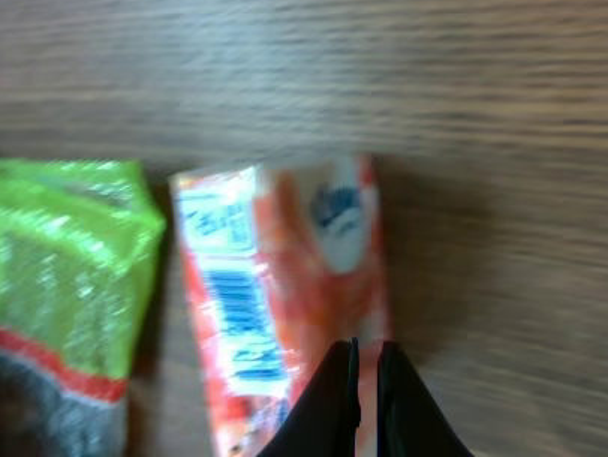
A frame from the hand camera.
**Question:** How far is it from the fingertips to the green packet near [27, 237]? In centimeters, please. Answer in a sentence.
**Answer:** The green packet near [27, 237] is located 14.6 cm from the end effector's fingertips.

